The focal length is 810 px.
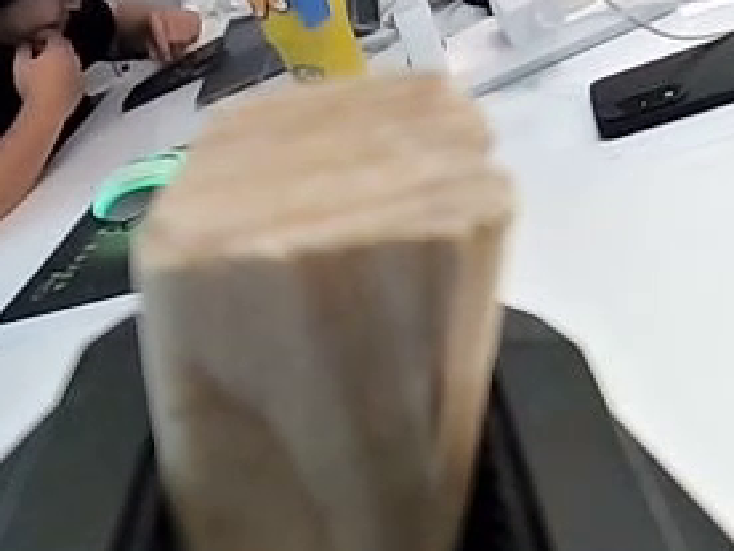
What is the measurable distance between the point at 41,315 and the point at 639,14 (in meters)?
0.539

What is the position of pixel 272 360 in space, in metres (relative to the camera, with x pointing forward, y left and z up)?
(0.059, 0.007, -0.006)

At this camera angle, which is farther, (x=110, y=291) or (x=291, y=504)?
(x=110, y=291)

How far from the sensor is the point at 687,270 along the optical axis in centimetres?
39.6

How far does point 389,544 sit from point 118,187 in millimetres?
748

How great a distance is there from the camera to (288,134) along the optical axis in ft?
0.247

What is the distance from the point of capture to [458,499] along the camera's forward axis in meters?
0.065

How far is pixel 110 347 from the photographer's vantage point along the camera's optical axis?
0.243 ft

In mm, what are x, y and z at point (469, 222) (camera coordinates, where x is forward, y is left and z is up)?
(57, -7, 4)

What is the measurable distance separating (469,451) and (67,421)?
3.3cm

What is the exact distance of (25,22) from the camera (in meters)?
1.014

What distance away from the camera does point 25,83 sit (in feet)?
3.282

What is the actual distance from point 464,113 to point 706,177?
41.2 centimetres

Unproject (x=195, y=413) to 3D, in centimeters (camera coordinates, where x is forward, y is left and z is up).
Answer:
(6.0, 1.3, -1.0)

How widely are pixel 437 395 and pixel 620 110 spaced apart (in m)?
0.508

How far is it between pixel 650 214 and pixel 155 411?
42.1cm

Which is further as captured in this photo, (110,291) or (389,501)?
(110,291)

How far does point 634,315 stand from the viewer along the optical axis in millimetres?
387

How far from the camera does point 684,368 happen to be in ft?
1.146

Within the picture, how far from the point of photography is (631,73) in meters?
0.563
